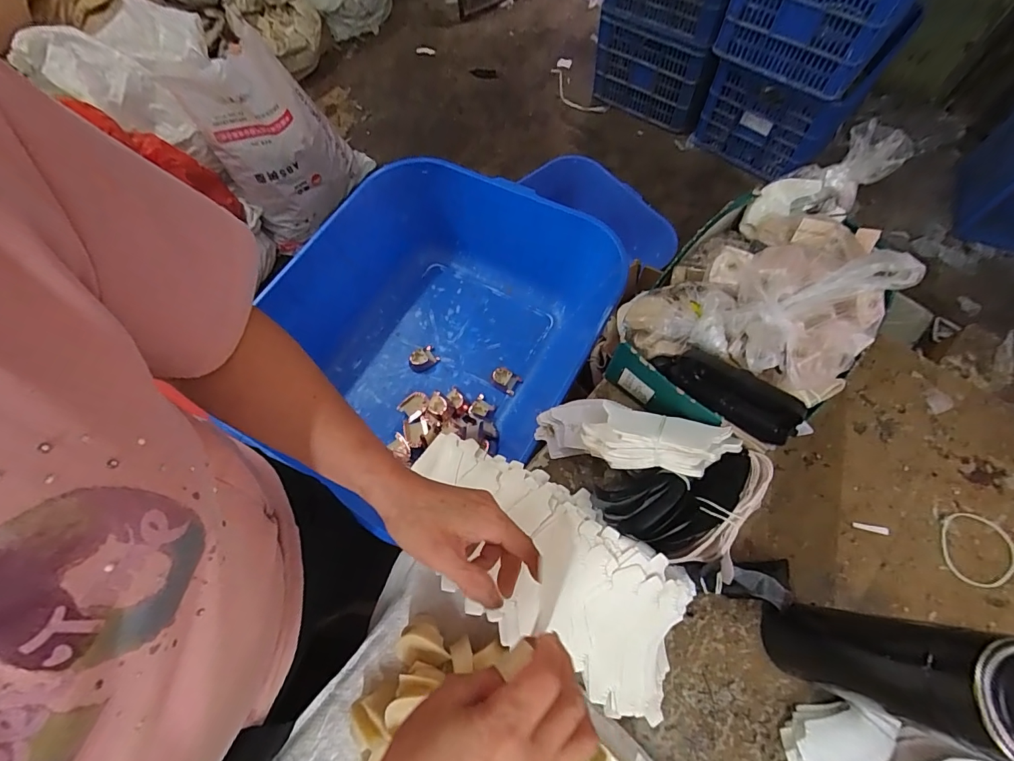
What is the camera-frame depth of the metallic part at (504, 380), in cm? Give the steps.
Edges: (492, 371), (516, 387)
Real size parallel to the image plane ≈ 5.3 cm
Size in the image = sqrt((516 - 492)^2 + (387 - 371)^2) = 29 px
Focal length ≈ 440 px
Depth = focal length * real size / size in the image = 440 * 5.3 / 29 = 80.4 cm
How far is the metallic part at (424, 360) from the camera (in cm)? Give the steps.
Edges: (408, 365), (434, 349)
Real size parallel to the image plane ≈ 5.7 cm
Size in the image = sqrt((434 - 408)^2 + (365 - 349)^2) = 31 px
Depth = focal length * real size / size in the image = 440 * 5.7 / 31 = 80.9 cm
